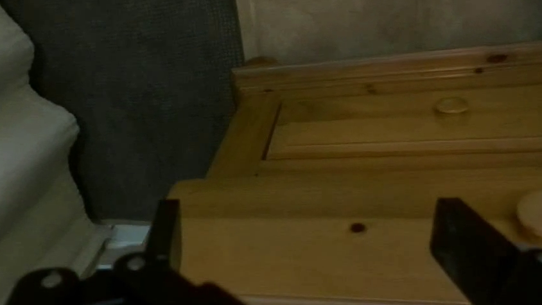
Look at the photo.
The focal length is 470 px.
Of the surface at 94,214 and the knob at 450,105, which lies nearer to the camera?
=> The knob at 450,105
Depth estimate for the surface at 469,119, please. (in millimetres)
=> 698 millimetres
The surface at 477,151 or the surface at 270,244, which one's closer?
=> The surface at 270,244
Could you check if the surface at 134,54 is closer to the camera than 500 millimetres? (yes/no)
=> No
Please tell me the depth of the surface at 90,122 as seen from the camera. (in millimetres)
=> 1075 millimetres
